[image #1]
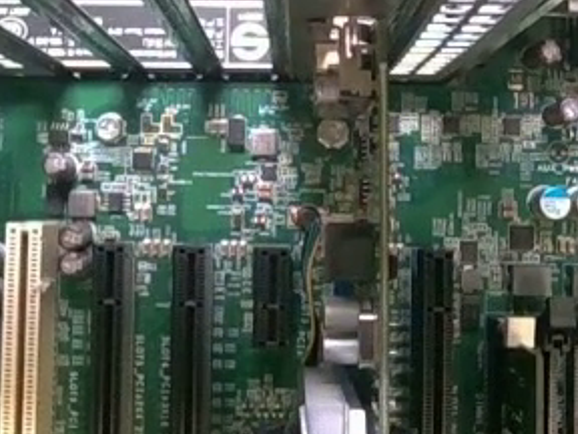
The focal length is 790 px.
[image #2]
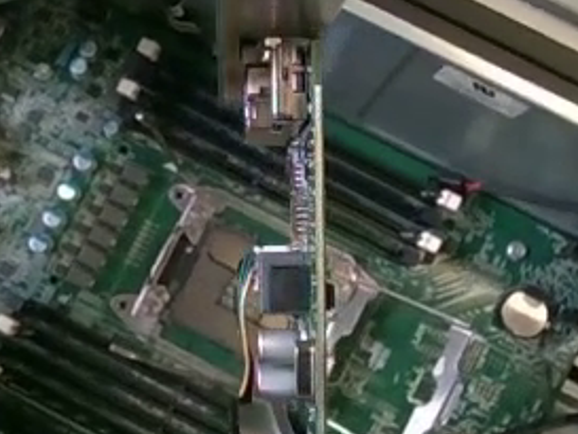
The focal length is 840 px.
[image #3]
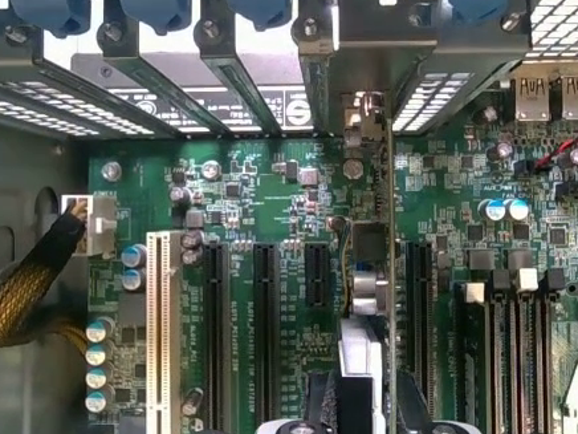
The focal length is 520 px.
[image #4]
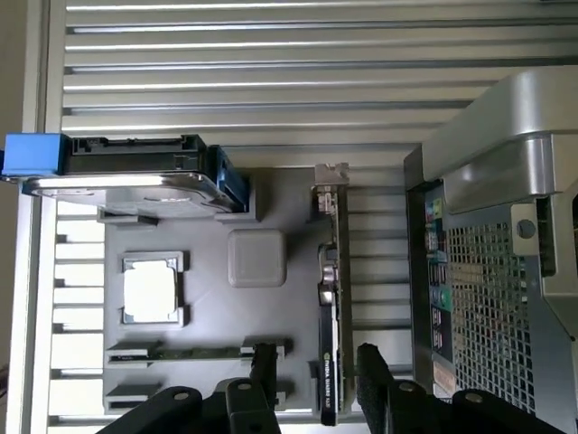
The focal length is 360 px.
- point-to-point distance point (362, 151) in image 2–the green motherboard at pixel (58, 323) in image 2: 6.1 in
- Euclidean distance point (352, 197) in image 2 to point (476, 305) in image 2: 2.9 in
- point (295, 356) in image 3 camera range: 8.5 in
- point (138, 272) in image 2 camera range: 14.5 in
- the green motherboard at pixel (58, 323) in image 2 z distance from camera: 14.1 in
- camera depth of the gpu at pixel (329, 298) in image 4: 9.4 in
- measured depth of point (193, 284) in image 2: 14.5 in
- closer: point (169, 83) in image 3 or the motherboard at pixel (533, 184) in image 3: point (169, 83) in image 3
